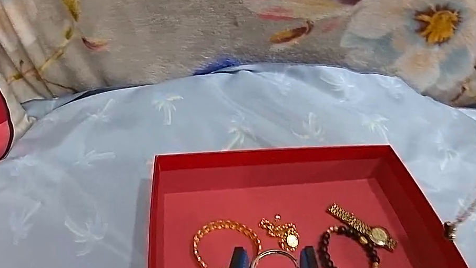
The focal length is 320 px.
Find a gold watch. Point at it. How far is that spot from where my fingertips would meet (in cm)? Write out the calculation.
Where the fingertips would meet: pixel (272, 256), depth ~ 13.1 cm
Gold watch: pixel (376, 234), depth ~ 29.7 cm
Ahead = object depth - fingertip depth = 29.7 - 13.1 = 16.6 cm
Right of the fingertips ~ 10.0 cm
Down from the fingertips ~ 2.6 cm
Total distance = sqrt(ahead**2 + right**2 + down**2) = sqrt(16.6**2 + 10.0**2 + 2.6**2) = 19.6 cm
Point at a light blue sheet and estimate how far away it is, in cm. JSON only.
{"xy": [31, 258], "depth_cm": 23.1}
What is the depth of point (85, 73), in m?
0.392
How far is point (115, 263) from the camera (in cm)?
25.0
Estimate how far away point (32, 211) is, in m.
0.264
